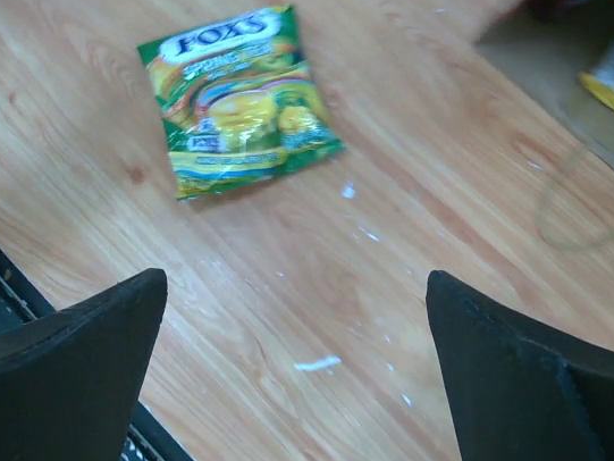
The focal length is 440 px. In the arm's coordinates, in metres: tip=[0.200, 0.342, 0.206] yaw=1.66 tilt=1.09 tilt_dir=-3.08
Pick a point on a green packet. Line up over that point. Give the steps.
Green packet: at (244, 115)
Where the gripper would land: (294, 305)
Error right in the image ≈ -0.039 m
Error up in the image ≈ 0.143 m
Image right, in the arm's axes = (cos(yaw), sin(yaw)) = (cos(1.66), sin(1.66)) = (-0.089, 0.996)
Image up, in the arm's axes = (-sin(yaw), cos(yaw)) = (-0.996, -0.089)
Move = error right × image right + error up × image up = -0.039 × (-0.089, 0.996) + 0.143 × (-0.996, -0.089) = (-0.139, -0.052) m
Goal = tip + move = (0.200, 0.342) + (-0.139, -0.052) = (0.061, 0.290) m
Distance to move = √((-0.139)² + (-0.052)²) = 0.148 m
Lined up before the move (within 0.02 m)? 0.148 ≥ 0.02, so no
